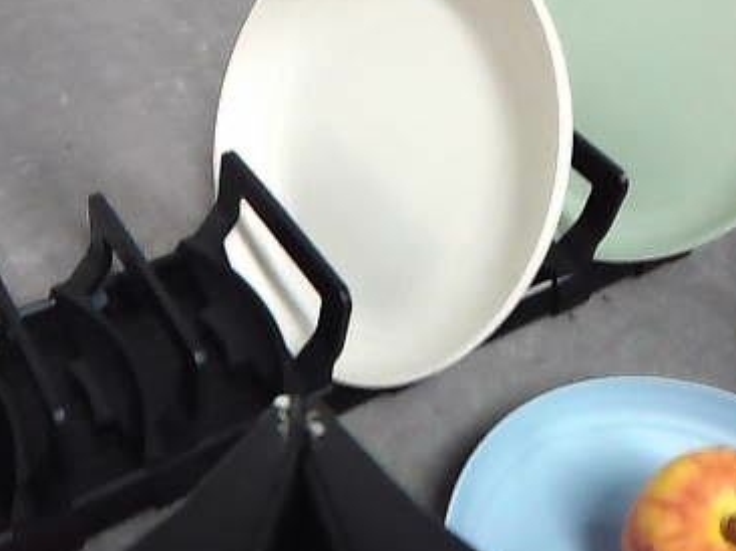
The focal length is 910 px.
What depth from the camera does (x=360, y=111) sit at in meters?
0.420

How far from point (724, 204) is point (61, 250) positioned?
33.2 centimetres

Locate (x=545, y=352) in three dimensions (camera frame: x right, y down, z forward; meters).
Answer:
(0.088, 0.038, 0.464)

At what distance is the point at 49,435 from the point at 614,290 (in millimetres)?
303

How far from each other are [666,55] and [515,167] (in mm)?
171

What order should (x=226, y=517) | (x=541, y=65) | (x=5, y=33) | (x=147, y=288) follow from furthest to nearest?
(x=5, y=33)
(x=147, y=288)
(x=541, y=65)
(x=226, y=517)

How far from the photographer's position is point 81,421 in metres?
0.384

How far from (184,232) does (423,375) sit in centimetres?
18.8

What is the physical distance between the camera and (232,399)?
400mm

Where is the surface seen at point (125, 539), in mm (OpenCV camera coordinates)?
(-98, 107, 368)

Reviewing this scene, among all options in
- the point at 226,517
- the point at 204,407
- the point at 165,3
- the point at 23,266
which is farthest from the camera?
the point at 165,3

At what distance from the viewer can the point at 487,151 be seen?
0.373 metres

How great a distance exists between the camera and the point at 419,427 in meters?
0.424

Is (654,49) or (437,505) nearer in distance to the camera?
(437,505)

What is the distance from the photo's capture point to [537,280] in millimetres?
459

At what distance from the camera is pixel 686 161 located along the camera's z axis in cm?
46.6

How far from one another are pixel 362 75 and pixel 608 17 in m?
0.161

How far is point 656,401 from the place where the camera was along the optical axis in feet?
1.397

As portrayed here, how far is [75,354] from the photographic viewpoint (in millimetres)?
408

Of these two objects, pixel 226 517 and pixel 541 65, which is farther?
pixel 541 65

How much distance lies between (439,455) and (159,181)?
0.228m

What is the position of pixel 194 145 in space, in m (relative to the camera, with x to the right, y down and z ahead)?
(-0.106, -0.079, 0.546)
